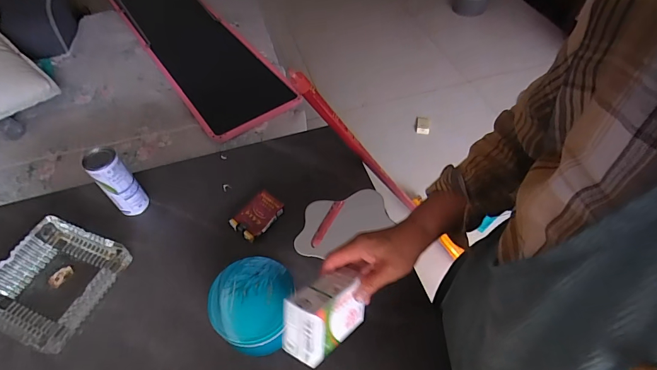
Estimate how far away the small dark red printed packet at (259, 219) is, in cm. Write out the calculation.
Opposite edges: (236, 231), (273, 195)
Actual span ~ 9.2 cm
Apparent span = sqrt((273 - 236)**2 + (231 - 195)**2) = 52 px
Focal length ~ 370 px
Distance from the camera = focal length * actual span / apparent span = 370 * 9.2 / 52 = 65.5 cm
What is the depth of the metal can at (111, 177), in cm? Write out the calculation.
Opposite edges: (91, 150), (140, 214)
Actual span ~ 14.1 cm
Apparent span = sqrt((140 - 91)**2 + (214 - 150)**2) = 81 px
Distance from the camera = focal length * actual span / apparent span = 370 * 14.1 / 81 = 64.4 cm
